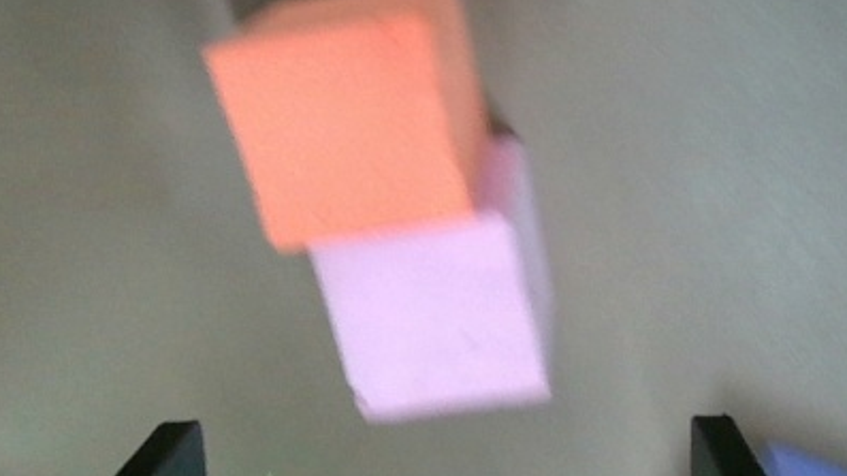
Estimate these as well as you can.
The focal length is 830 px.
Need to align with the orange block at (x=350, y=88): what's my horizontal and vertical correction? 29 millimetres to the left, 64 millimetres up
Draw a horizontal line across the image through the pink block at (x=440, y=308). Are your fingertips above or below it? below
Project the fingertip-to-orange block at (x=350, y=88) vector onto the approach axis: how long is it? 60 millimetres
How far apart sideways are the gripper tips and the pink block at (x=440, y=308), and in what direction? 7 millimetres to the left
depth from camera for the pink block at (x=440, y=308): 242 millimetres
